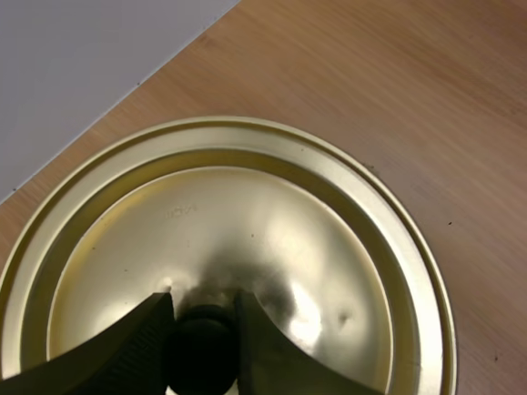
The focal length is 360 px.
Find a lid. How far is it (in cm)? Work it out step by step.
Position in the image: (206, 208)
Edges: (20, 237), (445, 291)
Size in pixels = √((445 − 20)² + (291 − 237)²) = 428 px
Physical size ≈ 16.3 cm
Depth = focal length × physical size / size in pixels = 360 × 16.3 / 428 = 13.7 cm
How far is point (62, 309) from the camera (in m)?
0.142
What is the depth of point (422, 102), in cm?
29.3
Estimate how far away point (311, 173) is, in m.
0.136
